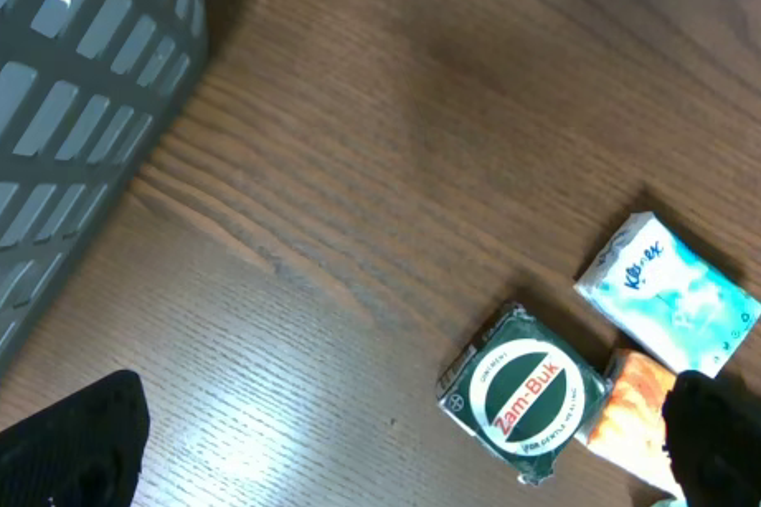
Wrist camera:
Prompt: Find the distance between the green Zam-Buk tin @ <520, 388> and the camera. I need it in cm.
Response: 26.1 centimeters

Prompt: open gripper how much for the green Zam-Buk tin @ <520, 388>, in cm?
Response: 6.6 centimeters

